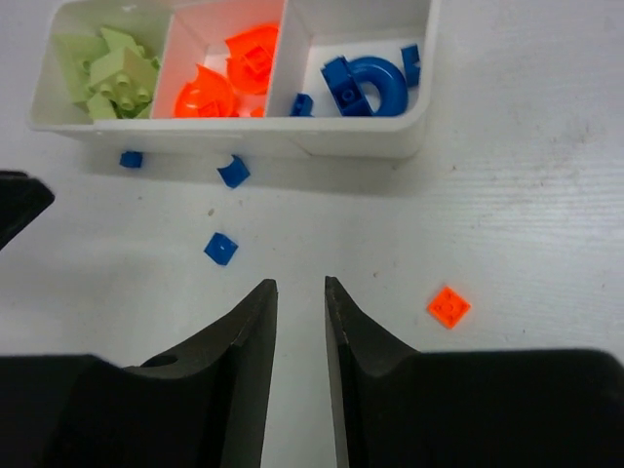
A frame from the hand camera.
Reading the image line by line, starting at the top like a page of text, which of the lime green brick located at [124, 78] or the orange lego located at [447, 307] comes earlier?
the lime green brick

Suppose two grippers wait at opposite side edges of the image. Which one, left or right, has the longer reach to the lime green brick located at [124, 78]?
right

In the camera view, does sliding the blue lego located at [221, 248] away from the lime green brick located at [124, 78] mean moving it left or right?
right

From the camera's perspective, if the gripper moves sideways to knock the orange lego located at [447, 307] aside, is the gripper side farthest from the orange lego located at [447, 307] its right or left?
left

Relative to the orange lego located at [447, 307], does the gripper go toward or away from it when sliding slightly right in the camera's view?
toward

